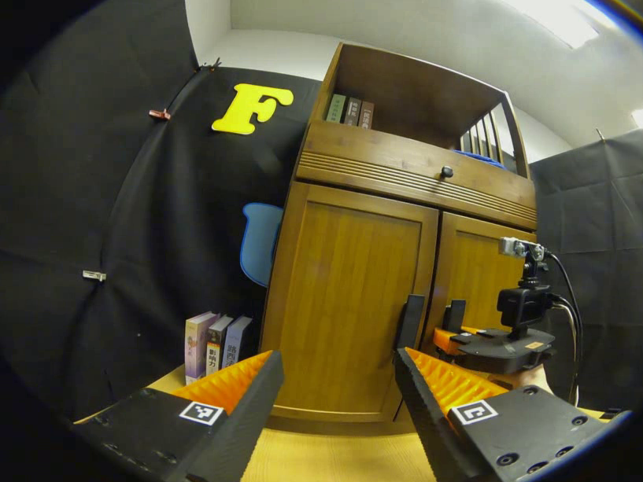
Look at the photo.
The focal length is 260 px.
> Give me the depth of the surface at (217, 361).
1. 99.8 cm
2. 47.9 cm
2
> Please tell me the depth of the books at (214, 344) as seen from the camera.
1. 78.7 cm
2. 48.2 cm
2
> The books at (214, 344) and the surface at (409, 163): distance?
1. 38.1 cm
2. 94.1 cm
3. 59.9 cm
3
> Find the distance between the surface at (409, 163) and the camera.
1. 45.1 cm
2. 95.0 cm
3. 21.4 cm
1
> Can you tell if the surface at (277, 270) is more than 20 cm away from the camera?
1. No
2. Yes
2
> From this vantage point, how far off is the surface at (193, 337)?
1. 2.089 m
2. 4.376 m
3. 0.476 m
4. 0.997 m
3
